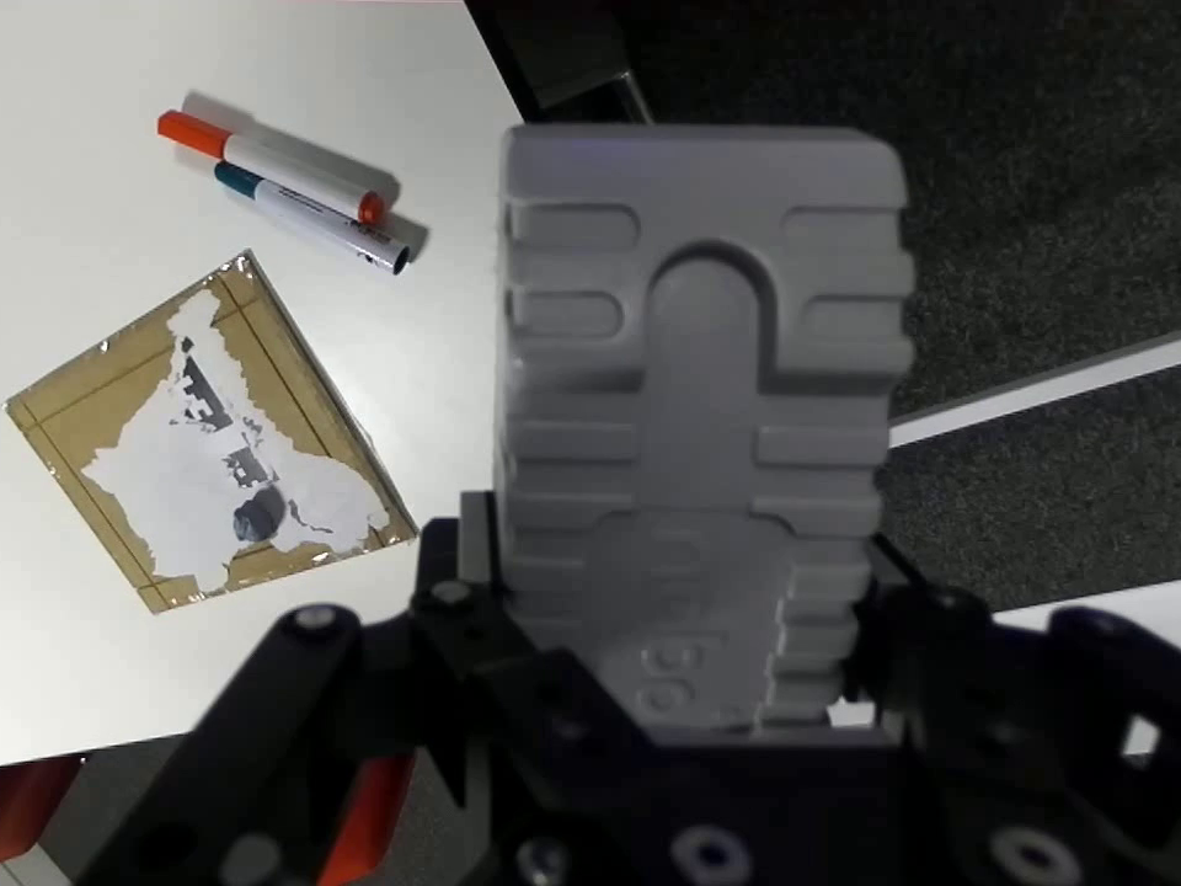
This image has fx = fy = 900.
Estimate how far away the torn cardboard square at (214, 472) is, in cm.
59.9
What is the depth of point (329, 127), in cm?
45.4
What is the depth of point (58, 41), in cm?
49.1
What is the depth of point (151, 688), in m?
0.757
